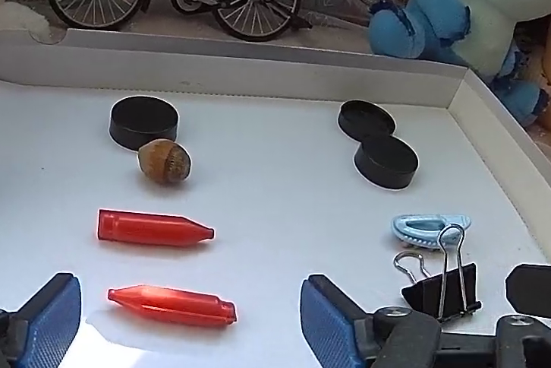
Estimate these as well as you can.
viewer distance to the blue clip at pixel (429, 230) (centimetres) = 24
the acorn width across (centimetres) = 2
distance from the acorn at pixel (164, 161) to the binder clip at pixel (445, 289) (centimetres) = 13
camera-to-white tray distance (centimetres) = 34
